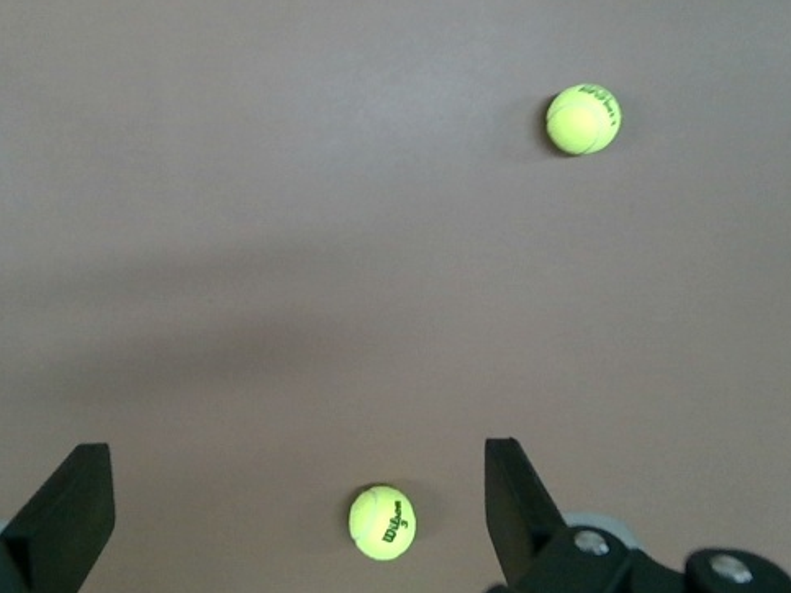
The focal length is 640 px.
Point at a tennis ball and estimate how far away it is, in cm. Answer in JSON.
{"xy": [382, 523], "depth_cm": 62.8}
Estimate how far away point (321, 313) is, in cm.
66.1
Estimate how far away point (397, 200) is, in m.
0.65
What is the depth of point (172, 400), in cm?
66.5
